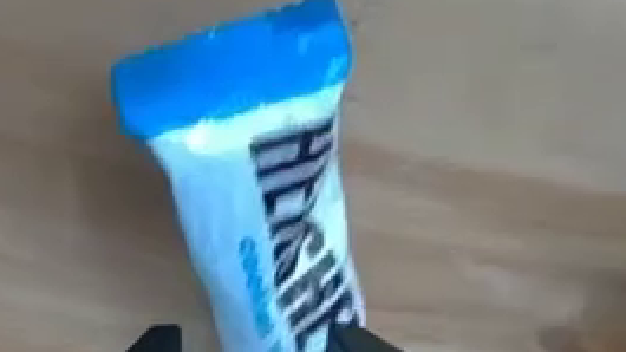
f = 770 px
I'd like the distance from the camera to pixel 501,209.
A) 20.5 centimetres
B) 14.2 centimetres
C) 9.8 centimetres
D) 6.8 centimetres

B)

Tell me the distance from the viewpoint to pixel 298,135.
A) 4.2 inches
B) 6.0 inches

A)

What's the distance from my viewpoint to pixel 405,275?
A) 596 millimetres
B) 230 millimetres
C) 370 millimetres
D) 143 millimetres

D)

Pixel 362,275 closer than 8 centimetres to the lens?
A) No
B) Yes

A)

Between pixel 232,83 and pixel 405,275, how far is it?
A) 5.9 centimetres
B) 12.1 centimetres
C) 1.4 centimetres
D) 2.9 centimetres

A)

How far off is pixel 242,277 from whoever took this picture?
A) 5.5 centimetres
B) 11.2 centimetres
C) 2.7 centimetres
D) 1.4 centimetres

B)

